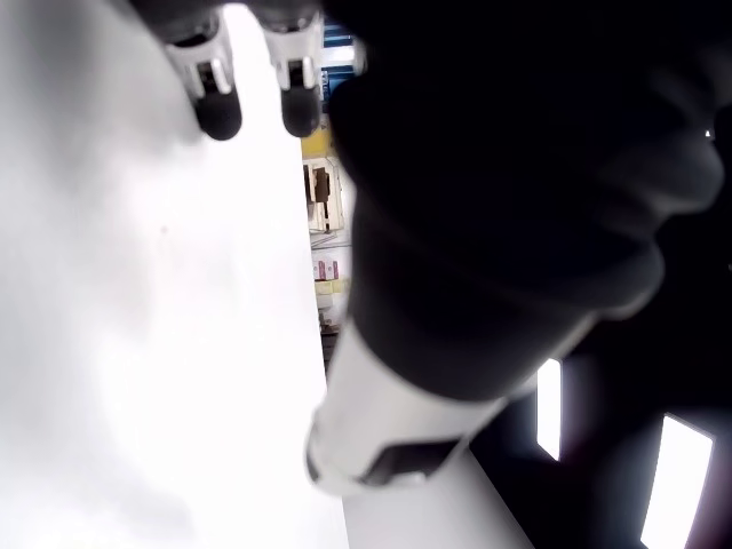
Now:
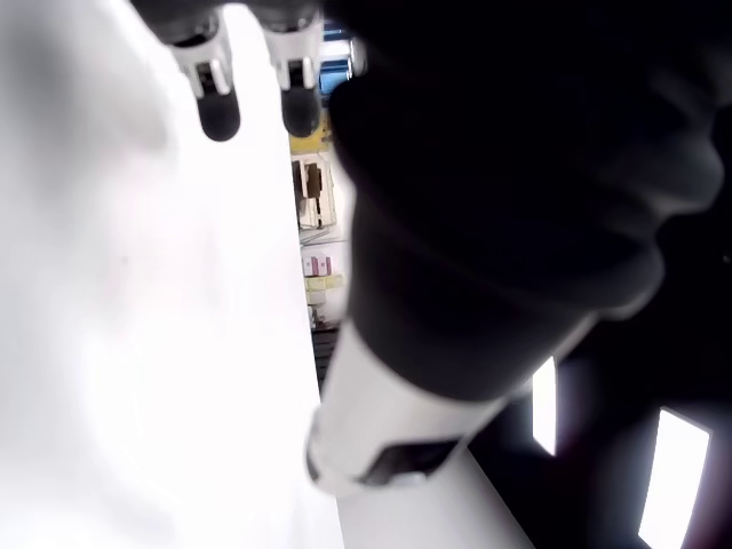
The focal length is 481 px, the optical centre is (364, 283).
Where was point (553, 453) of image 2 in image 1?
[556, 458]
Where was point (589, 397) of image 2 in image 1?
[593, 402]
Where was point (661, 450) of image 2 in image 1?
[664, 455]
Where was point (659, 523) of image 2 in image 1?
[661, 528]
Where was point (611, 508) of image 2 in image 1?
[613, 513]
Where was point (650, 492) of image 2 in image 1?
[652, 497]
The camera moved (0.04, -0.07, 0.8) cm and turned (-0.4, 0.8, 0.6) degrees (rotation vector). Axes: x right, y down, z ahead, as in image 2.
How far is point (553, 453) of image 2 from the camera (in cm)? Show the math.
Same point in image 1: (556, 458)
Lens distortion: too large to triangulate
Estimated depth: about 200.0 cm
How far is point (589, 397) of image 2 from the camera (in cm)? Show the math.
Same point in image 1: (593, 402)
Lens distortion: too large to triangulate
Estimated depth: about 195.8 cm
